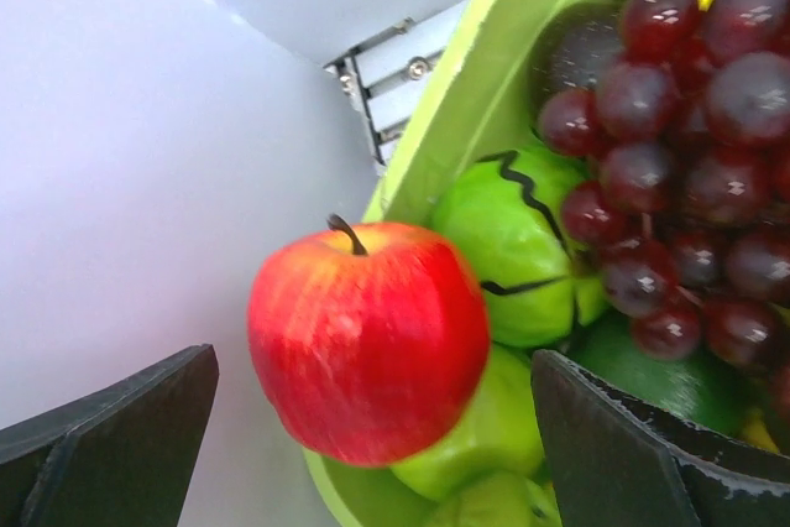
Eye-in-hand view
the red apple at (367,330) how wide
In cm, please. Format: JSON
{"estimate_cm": 7.0}
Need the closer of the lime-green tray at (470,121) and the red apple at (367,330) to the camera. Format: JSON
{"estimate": "red apple"}
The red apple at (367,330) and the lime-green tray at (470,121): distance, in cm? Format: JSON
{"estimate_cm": 11.6}
